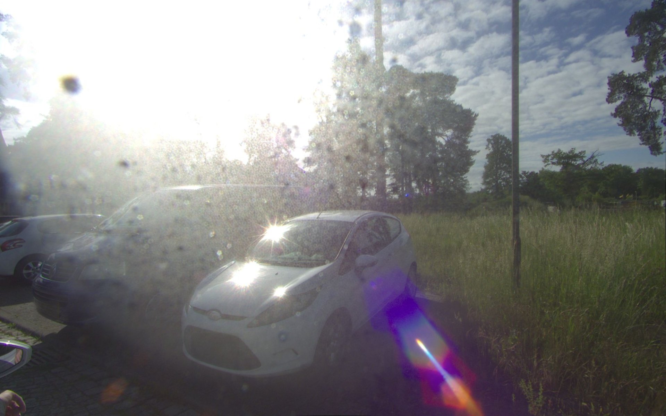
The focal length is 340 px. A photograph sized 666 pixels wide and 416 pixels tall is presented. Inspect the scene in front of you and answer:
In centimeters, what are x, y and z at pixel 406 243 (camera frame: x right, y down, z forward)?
(109, 43, 512)

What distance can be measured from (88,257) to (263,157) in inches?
2468

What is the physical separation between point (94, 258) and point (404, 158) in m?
55.7

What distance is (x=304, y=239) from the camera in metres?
5.39

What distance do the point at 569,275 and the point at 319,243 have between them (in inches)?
125

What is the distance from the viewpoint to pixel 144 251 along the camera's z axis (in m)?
4.14

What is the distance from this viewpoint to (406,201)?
171 ft

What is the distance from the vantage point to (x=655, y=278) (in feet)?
16.5

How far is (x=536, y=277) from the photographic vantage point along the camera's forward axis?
3.97 meters

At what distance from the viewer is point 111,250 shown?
13.2 feet

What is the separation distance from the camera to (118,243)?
4.15m

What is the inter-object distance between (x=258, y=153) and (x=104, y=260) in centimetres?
6420

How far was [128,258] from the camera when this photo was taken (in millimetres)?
4001

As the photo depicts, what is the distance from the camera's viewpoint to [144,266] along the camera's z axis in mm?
4125

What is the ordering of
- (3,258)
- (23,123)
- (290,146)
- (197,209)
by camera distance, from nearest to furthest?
(197,209) < (3,258) < (23,123) < (290,146)

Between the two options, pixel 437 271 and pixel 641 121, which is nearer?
pixel 437 271

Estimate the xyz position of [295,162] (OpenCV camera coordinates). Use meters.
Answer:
(-6.93, -9.07, 61.81)

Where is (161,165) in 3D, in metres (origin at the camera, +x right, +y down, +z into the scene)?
(-30.61, -8.43, 60.73)

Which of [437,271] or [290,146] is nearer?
[437,271]

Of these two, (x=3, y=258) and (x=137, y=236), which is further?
(x=3, y=258)

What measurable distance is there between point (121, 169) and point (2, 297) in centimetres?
3334

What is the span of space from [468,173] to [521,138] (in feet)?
148

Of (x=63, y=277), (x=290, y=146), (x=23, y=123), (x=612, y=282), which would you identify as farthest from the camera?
(x=290, y=146)
